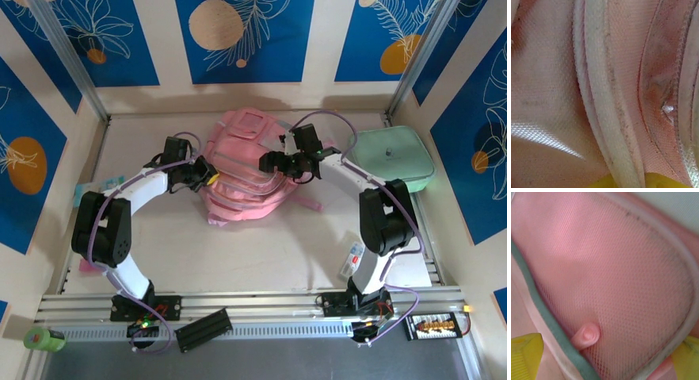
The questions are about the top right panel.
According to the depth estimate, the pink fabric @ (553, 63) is 9.0 centimetres from the camera.
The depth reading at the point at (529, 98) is 9.4 centimetres.
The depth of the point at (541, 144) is 9.7 centimetres.
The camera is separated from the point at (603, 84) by 8.0 centimetres.
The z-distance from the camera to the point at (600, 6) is 8.1 centimetres.
